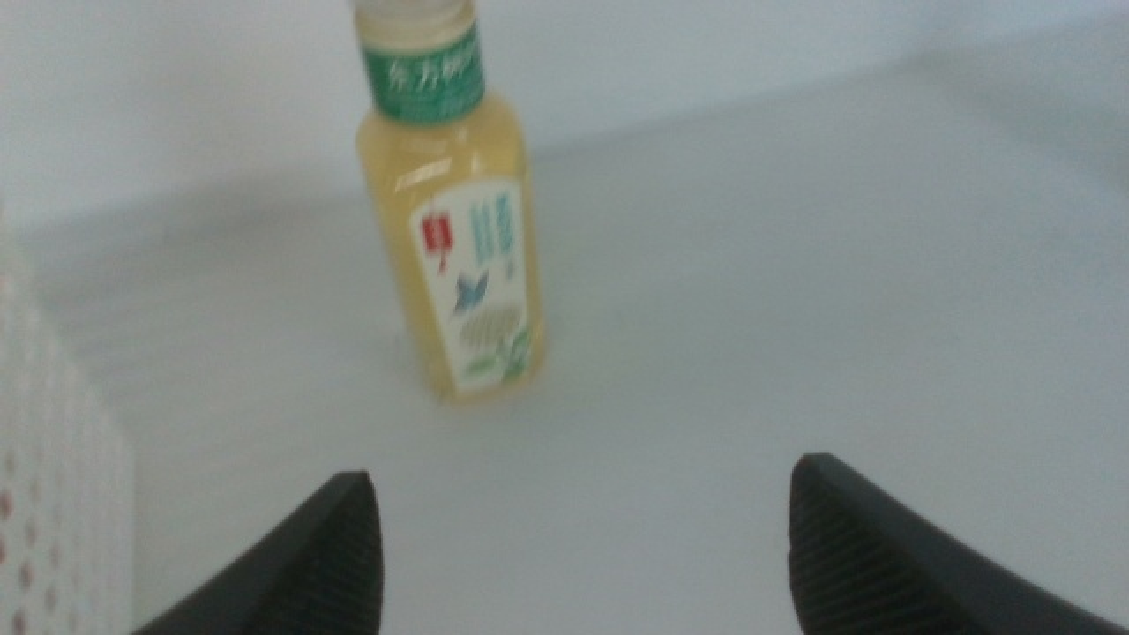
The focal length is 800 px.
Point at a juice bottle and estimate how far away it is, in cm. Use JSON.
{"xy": [456, 212], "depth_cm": 29.4}
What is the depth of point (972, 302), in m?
0.41
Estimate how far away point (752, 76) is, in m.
0.53
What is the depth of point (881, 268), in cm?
43.2
